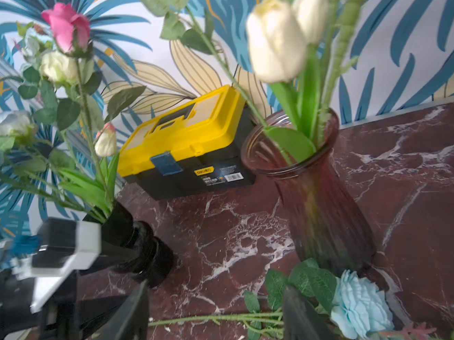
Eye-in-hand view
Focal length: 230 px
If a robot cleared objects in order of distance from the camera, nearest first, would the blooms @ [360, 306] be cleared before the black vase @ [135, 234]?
Yes
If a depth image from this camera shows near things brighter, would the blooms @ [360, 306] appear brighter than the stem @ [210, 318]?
Yes
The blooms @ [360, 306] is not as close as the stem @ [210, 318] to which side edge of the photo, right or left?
Left
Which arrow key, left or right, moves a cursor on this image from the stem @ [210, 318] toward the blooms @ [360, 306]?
Right
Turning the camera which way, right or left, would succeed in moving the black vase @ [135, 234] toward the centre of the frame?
Left
